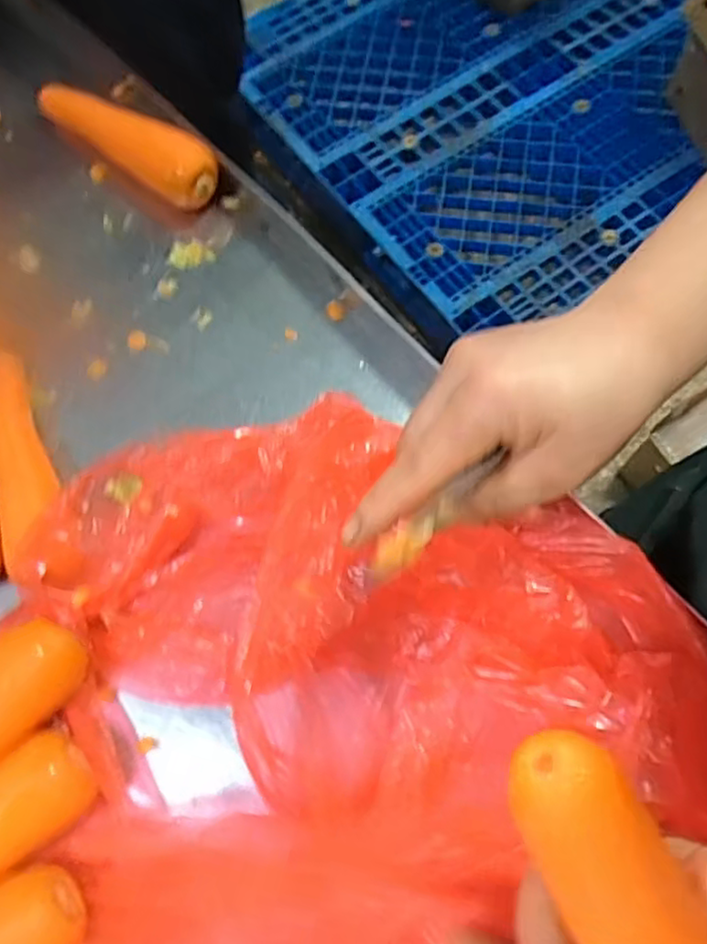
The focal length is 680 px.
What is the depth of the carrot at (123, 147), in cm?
52.1
